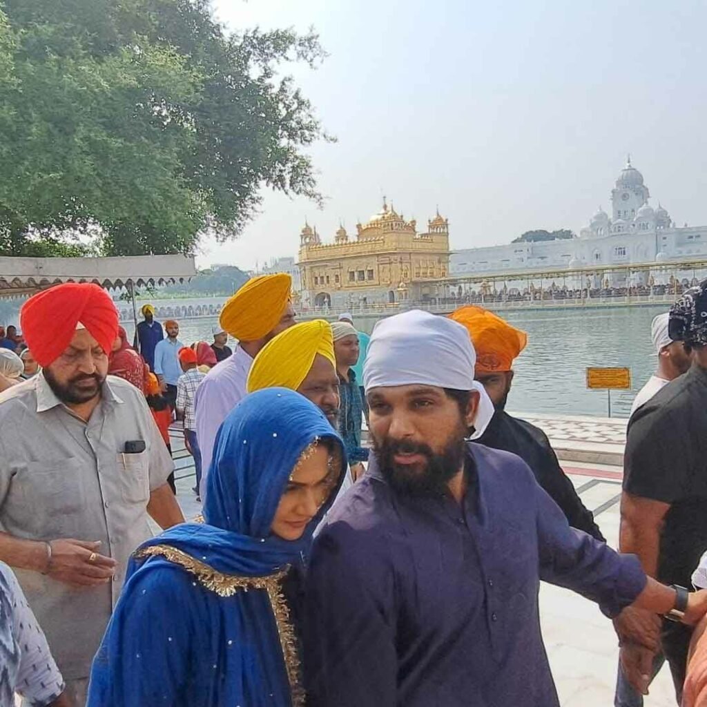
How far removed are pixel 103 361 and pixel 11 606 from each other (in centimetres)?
87

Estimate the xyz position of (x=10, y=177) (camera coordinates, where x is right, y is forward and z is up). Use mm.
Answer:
(-4947, 10055, 2536)

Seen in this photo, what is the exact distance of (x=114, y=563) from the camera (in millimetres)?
1806

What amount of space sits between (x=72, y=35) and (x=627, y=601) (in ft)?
43.2

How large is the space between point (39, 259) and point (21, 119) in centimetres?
245

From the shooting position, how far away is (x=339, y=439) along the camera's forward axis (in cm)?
119

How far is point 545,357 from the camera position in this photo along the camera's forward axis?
20609mm

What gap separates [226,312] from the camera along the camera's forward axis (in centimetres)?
267

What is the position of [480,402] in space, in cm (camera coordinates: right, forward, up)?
(28, 151, -11)

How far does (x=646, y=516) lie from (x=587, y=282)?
53524 mm

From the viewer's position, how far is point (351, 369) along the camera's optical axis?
4336 mm

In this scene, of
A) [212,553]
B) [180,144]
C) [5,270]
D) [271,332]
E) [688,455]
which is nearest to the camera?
[212,553]

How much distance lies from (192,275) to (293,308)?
8202 millimetres

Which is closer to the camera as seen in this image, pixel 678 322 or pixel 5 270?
pixel 678 322

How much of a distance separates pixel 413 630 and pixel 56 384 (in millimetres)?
1270

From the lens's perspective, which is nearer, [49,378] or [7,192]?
[49,378]

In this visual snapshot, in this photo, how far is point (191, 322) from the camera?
42812 mm

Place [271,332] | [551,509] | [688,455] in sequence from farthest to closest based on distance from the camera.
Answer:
[271,332], [688,455], [551,509]

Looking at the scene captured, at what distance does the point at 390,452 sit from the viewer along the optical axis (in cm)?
127

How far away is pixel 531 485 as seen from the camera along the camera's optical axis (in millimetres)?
1432

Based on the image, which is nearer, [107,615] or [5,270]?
[107,615]

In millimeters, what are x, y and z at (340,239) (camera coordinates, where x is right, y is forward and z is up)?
(-999, 54500, 8884)

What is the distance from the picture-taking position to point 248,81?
14.6m
